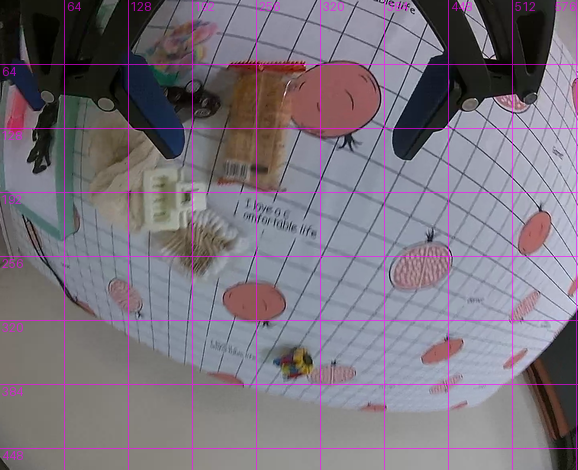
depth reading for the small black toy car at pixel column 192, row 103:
5.9 in.
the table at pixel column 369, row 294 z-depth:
9.7 in.
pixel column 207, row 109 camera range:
6.1 in.
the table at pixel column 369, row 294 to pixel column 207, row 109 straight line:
9.0 in.
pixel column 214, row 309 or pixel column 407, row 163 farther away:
Pixel column 214, row 309.
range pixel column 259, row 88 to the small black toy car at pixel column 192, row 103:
2.0 in.
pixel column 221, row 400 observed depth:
15.4 in.
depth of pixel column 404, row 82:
5.9 in.
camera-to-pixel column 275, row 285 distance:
9.8 in.
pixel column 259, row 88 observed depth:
5.8 in.
